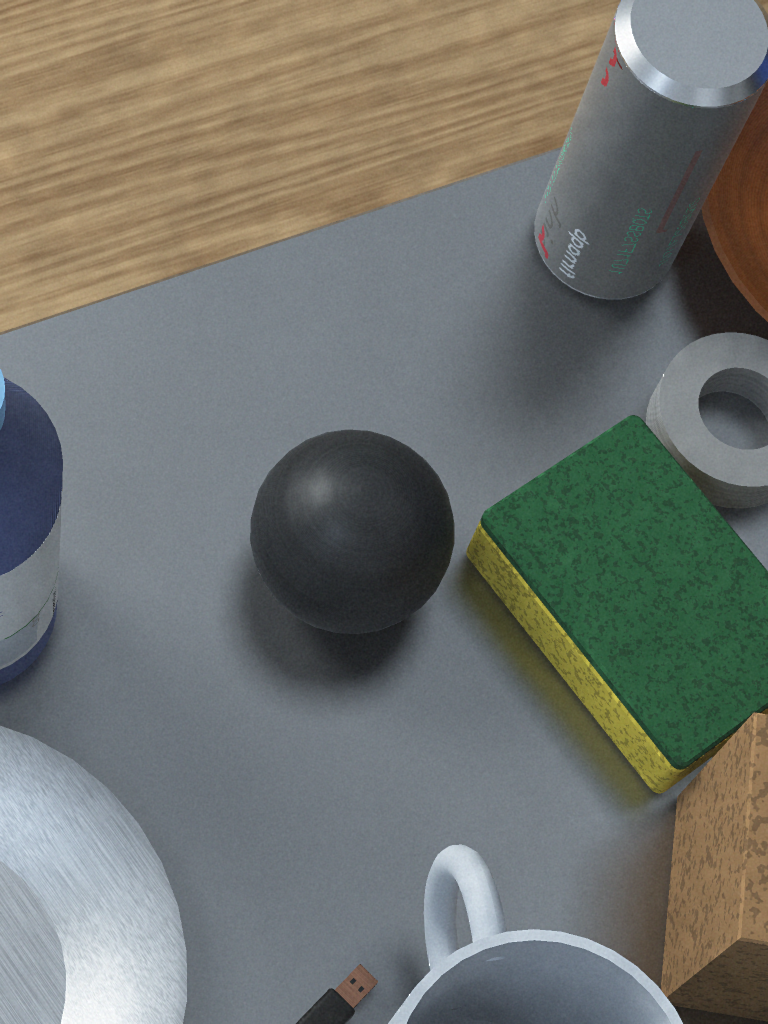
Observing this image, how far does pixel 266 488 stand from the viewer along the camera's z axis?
0.74 metres

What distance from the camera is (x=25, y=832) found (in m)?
0.72

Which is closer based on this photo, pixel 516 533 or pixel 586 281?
pixel 516 533

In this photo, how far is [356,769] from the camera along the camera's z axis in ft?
2.48

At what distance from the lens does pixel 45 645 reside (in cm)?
75.7

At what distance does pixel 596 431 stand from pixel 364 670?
0.12m

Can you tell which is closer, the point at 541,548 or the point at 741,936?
the point at 741,936

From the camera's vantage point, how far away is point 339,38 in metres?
1.97

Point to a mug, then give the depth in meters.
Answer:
(517, 964), 0.653 meters

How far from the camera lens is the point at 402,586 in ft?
2.40

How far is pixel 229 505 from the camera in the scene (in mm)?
787

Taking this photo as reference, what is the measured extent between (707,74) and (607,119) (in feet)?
0.14

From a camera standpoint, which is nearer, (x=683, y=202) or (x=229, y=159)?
(x=683, y=202)

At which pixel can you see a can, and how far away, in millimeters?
(650,140), 744 millimeters

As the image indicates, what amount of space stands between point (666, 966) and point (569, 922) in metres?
0.03

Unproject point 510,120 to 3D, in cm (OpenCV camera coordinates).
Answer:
(10.8, -33.3, 196.5)

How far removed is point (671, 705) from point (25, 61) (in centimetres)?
131.2

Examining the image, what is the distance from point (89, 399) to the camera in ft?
2.61

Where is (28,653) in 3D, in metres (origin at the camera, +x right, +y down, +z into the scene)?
(-0.114, 0.046, 0.743)
